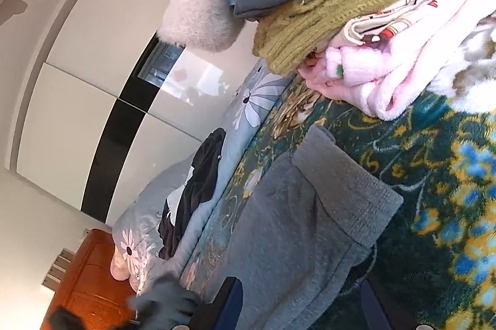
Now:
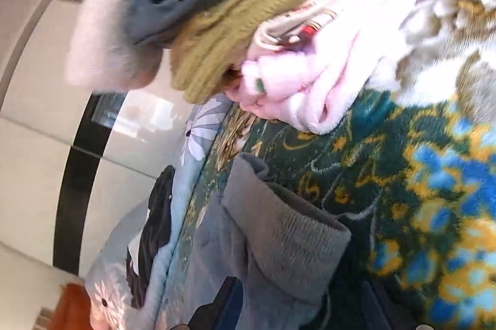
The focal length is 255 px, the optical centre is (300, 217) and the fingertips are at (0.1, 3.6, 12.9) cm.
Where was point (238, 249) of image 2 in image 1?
[307, 199]
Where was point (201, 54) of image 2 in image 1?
[292, 34]
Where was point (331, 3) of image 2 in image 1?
[408, 13]
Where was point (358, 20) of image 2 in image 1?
[428, 32]
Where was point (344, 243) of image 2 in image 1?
[397, 206]
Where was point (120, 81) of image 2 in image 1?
[217, 44]
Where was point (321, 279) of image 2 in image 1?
[377, 229]
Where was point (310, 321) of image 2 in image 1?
[360, 262]
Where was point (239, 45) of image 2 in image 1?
[327, 33]
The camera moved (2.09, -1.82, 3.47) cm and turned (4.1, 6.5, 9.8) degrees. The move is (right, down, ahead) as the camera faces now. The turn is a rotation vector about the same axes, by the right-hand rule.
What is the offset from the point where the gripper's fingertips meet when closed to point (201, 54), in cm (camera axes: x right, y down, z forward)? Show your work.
In image 1: (292, 34)
Lens distortion: too large to triangulate
Depth by eye ≈ 15.3 cm
Right of the camera ≈ -7.5 cm
Down from the camera ≈ -12.5 cm
From the fingertips = (right, down, depth) − fingertips = (-7.5, -12.5, 15.3) − (0.1, 3.6, 12.9) = (-7.6, -16.1, 2.4) cm
Between the fingers? no
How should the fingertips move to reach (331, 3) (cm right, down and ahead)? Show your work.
In image 1: (408, 13)
Lens distortion: too large to triangulate
Depth by eye ≈ 13.4 cm
Right of the camera ≈ 2.3 cm
Down from the camera ≈ -15.6 cm
From the fingertips = (right, down, depth) − fingertips = (2.3, -15.6, 13.4) − (0.1, 3.6, 12.9) = (2.2, -19.2, 0.5) cm
Between the fingers? no
